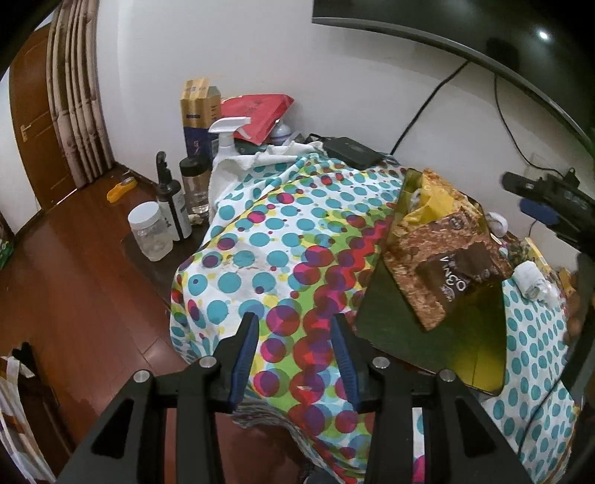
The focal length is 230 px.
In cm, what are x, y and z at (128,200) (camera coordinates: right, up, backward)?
(-123.3, 41.5, -133.8)

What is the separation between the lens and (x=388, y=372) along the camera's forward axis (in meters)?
0.07

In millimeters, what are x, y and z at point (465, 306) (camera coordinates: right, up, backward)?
(208, -60, -213)

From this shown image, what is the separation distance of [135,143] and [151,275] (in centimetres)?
145.7

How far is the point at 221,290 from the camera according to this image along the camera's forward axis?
0.22 m

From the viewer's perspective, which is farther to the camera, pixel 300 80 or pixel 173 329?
pixel 300 80

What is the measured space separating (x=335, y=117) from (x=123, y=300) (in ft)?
3.68

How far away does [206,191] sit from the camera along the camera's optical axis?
486 millimetres

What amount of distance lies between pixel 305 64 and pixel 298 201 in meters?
0.40

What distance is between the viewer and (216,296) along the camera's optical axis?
0.21 m

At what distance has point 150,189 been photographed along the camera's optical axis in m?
1.43

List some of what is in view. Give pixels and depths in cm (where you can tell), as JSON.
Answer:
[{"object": "spray bottle", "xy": [227, 138], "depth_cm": 40.3}, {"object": "jar", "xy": [151, 231], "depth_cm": 37.7}, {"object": "clear bottle", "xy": [194, 187]}, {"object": "tray", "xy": [428, 354], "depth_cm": 17.8}, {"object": "pump bottle", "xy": [170, 201], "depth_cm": 38.1}, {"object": "cloth", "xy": [261, 242], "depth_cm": 26.5}]

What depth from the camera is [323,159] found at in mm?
435

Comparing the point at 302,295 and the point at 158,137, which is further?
the point at 158,137

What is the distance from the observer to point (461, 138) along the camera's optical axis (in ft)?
1.09

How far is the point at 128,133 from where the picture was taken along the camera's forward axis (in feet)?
3.85

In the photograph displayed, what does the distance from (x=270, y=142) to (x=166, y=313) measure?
770mm

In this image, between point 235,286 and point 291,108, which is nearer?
point 235,286
